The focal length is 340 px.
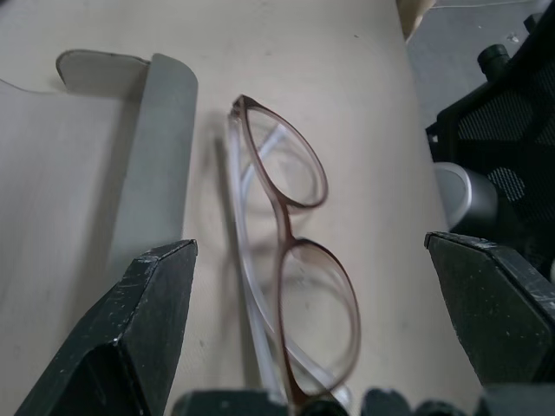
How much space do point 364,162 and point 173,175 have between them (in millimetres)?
86

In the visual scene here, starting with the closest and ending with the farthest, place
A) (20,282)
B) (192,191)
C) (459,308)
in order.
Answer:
1. (459,308)
2. (20,282)
3. (192,191)

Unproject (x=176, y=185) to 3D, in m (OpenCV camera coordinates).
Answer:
(-0.036, -0.008, 0.123)

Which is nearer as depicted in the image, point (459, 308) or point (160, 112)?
point (459, 308)

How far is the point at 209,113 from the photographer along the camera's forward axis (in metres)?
0.155

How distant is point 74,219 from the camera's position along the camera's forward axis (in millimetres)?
126

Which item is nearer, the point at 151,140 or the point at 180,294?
the point at 180,294

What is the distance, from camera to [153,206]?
11.4 cm

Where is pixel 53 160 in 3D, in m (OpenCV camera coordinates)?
(-0.088, -0.019, 0.133)

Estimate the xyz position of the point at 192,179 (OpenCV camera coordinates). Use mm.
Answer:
(-35, -12, 142)

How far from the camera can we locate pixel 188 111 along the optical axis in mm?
139

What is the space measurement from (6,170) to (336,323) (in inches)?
5.33

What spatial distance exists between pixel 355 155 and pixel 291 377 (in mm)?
99

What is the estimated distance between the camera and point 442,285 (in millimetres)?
99

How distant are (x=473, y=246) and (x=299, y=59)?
0.135m

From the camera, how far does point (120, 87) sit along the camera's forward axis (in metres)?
0.147

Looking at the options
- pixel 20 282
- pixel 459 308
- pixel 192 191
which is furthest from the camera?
pixel 192 191

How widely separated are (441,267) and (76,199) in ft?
0.426

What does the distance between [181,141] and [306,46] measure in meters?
0.096

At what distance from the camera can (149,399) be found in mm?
67

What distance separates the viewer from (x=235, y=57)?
0.171 m

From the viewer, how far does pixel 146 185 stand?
11.7 cm

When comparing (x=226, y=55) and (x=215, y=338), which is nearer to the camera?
(x=215, y=338)
